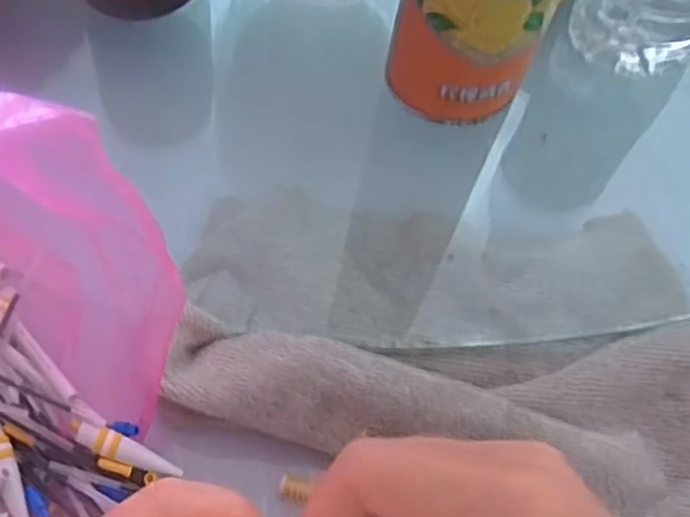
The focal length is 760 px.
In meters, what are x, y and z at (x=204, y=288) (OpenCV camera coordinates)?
(-0.064, 0.014, 0.331)

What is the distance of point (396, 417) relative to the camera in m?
0.30

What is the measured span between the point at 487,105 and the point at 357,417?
0.550 feet

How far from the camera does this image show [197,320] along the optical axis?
1.012 ft

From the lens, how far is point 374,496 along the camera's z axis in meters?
0.21

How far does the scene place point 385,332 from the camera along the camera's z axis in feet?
1.10

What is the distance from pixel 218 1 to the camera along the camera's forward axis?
46.9cm

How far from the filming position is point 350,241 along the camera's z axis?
36.8cm

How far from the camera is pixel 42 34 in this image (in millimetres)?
421

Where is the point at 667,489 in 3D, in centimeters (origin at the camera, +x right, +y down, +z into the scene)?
(11.7, 8.9, 31.7)

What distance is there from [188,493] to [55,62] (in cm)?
32.7

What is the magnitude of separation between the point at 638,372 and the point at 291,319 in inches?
5.41

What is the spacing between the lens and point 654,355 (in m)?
0.33

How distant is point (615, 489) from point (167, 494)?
0.602 feet

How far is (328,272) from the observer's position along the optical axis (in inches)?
13.65

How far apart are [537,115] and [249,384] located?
0.896ft

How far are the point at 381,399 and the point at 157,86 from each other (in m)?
0.29

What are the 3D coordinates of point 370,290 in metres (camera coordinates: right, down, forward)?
(0.008, 0.015, 0.349)
